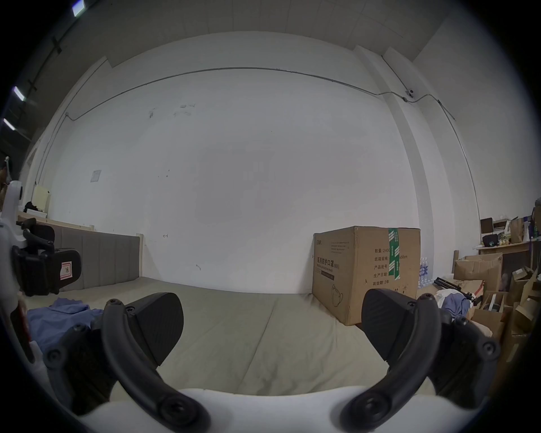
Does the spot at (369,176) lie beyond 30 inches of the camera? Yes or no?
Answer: yes
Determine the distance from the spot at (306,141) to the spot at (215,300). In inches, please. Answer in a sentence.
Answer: The vector from the spot at (306,141) to the spot at (215,300) has a length of 60.5 inches.
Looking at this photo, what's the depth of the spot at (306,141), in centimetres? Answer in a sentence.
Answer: From where the picture was taken, the spot at (306,141) is about 141.8 centimetres away.
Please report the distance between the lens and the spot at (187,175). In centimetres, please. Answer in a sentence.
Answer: The depth of the spot at (187,175) is 128.7 centimetres.
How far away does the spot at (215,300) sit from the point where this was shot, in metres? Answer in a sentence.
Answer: From where the picture was taken, the spot at (215,300) is about 0.889 metres away.
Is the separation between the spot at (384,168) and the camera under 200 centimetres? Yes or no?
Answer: yes
